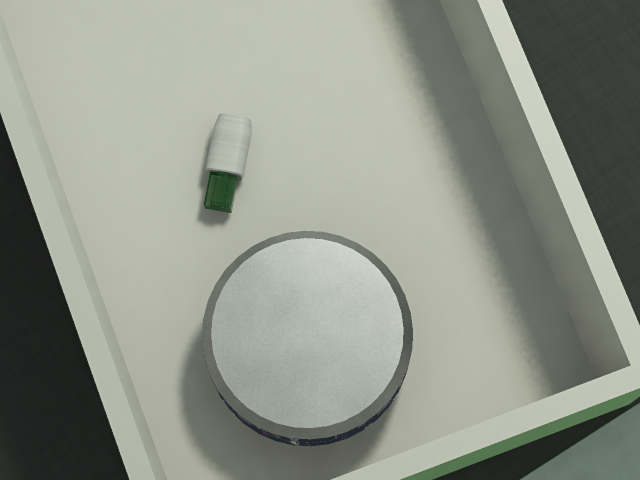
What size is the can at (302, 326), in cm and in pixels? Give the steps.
True span ~ 8.6 cm
Endpoints: (260, 242), (356, 433)
Span in pixels = sqrt((356 - 260)**2 + (433 - 242)**2) = 214 px
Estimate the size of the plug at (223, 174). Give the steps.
True span ~ 4.2 cm
Endpoints: (217, 210), (235, 115)
Span in pixels = sqrt((235 - 217)**2 + (210 - 115)**2) = 97 px
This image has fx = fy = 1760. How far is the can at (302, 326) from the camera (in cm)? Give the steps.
Distance = focal length * true span / span in pixels = 1760 * 8.6 / 214 = 70.7 cm
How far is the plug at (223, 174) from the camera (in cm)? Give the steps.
Distance = focal length * true span / span in pixels = 1760 * 4.2 / 97 = 76.2 cm
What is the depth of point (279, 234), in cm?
74.7
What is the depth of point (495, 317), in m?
0.738
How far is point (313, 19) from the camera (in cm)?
76.7
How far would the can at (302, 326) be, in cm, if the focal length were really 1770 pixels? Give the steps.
Distance = focal length * true span / span in pixels = 1770 * 8.6 / 214 = 71.1 cm
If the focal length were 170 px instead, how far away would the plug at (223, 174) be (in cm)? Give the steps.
Distance = focal length * true span / span in pixels = 170 * 4.2 / 97 = 7.4 cm
